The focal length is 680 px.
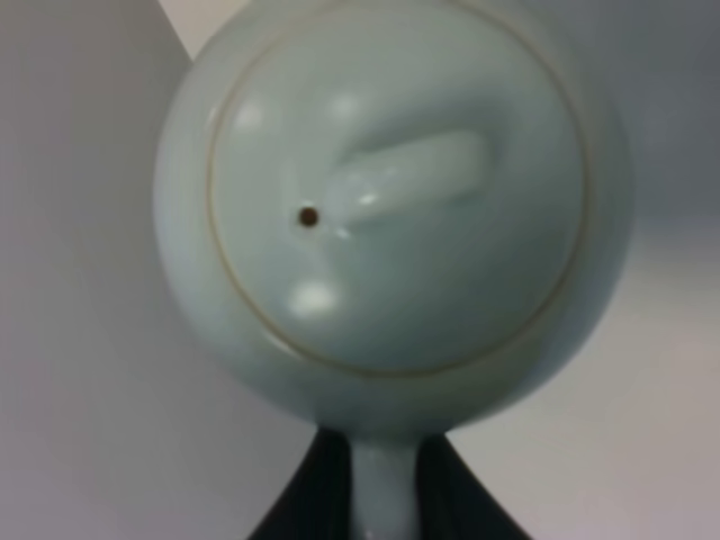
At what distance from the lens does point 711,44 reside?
0.136 meters

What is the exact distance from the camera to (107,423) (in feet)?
1.203

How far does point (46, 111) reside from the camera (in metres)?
0.351

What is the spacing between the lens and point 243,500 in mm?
388

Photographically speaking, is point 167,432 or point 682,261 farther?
point 167,432

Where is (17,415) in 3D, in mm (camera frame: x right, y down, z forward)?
(-177, 77, 357)

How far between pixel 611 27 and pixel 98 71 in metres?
0.276

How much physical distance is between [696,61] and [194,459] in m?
0.323

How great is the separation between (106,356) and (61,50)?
0.157 meters

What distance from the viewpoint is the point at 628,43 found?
0.484 ft

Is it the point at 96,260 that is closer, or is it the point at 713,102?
the point at 713,102

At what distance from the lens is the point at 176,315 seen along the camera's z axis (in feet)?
1.223

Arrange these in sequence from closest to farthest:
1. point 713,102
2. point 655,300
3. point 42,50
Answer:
point 713,102
point 655,300
point 42,50

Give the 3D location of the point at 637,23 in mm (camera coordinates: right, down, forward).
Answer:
(58, -51, 144)

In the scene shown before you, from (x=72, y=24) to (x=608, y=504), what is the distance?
0.318 meters

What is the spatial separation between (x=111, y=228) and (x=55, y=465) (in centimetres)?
12.7

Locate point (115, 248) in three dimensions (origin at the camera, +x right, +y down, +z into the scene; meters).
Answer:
(-0.129, -0.010, 0.363)

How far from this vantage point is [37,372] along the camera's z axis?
0.357m

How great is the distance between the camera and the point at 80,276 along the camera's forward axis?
0.360 metres

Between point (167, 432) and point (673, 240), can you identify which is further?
point (167, 432)

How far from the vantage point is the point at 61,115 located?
1.153ft

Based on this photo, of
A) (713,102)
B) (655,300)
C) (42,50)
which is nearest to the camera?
(713,102)

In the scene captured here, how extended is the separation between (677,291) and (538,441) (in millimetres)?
96
